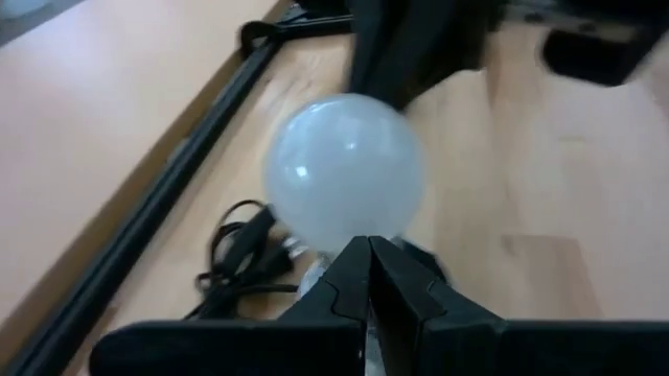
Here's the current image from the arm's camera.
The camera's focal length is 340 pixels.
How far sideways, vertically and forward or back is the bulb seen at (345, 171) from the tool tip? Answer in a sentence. Along the gripper's own axes, the bulb seen at (345, 171) is offset from the fingertips by 0.3 in left, 0.8 in up and 0.7 in forward.
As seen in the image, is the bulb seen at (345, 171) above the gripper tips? Yes.
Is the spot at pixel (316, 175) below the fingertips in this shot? No.
